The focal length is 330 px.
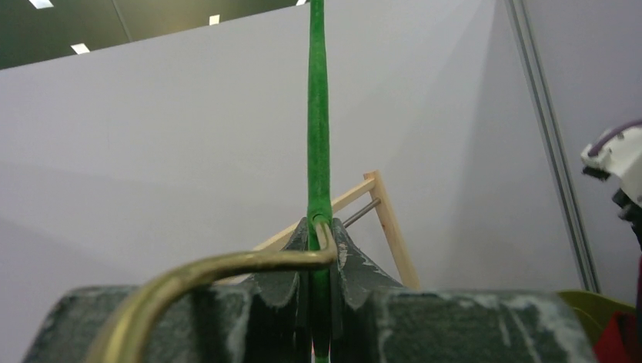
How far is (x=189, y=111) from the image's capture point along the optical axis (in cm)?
57.6

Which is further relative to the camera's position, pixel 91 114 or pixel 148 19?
pixel 148 19

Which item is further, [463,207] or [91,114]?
[463,207]

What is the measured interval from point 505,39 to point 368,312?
93.6cm

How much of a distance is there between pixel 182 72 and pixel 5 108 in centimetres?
25.6

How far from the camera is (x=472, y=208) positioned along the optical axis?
0.754 meters

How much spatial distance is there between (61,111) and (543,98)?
981 mm

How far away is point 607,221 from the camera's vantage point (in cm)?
77.9

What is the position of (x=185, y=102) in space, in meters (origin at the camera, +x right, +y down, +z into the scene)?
(-0.233, -0.135, 0.574)

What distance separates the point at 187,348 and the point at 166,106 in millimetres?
607

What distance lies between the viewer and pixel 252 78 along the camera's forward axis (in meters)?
0.608

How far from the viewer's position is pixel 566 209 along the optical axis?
32.82 inches

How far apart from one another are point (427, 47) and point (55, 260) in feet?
2.597

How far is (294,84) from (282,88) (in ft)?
0.081

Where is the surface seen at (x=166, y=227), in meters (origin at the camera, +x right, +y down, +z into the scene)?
(-0.260, 0.077, 0.562)

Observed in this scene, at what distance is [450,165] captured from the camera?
73.7 centimetres

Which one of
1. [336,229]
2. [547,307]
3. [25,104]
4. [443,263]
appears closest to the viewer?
[547,307]

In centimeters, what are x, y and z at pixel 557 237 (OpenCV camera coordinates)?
(60.5, 14.3, 83.3)

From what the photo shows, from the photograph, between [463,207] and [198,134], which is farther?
[463,207]

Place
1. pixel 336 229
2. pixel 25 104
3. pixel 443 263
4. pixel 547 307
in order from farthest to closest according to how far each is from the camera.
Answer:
1. pixel 443 263
2. pixel 25 104
3. pixel 336 229
4. pixel 547 307

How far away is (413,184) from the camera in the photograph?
709 millimetres

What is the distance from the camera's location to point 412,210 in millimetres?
707

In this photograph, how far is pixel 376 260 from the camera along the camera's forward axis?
684 millimetres
